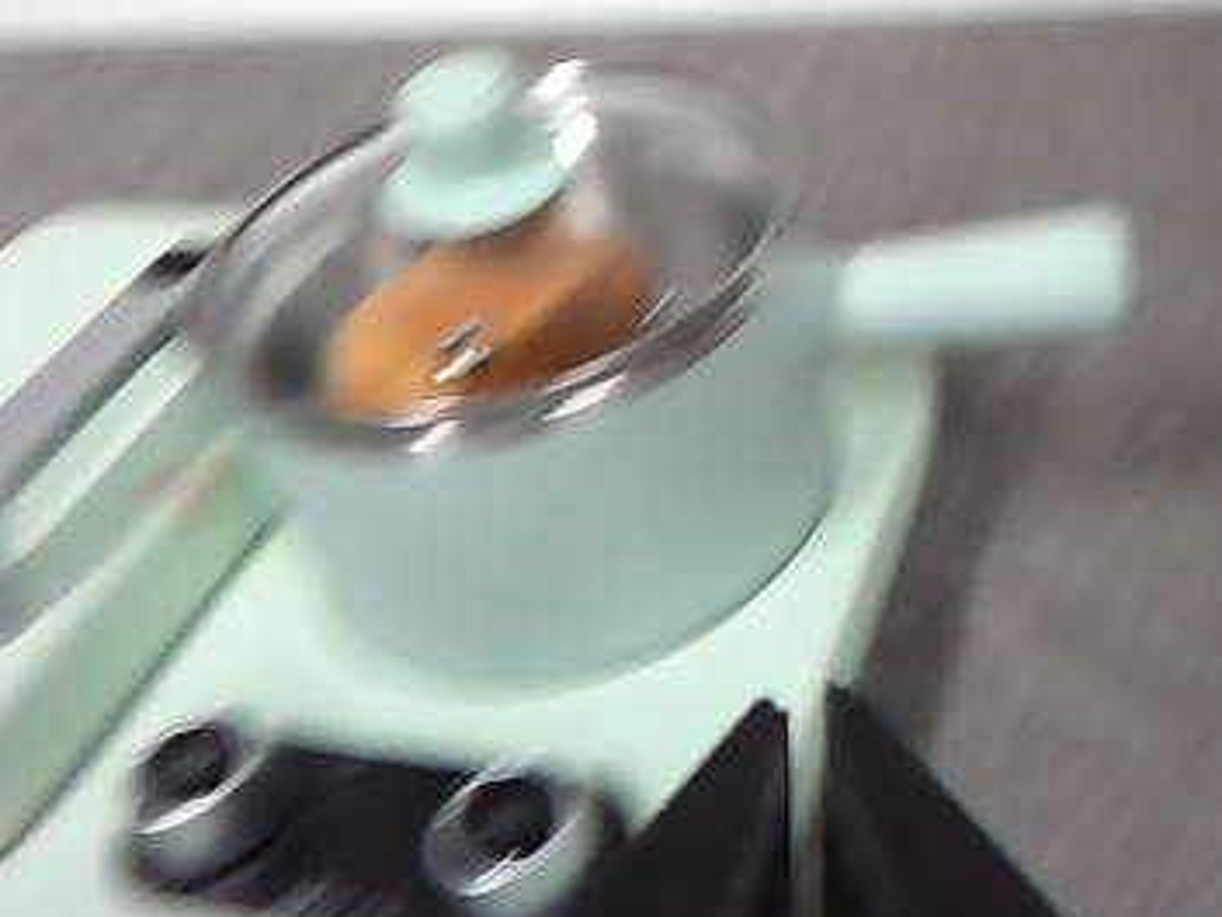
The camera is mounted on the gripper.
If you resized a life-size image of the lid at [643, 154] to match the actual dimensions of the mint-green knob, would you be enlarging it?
no
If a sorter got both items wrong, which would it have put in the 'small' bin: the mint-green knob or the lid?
the lid
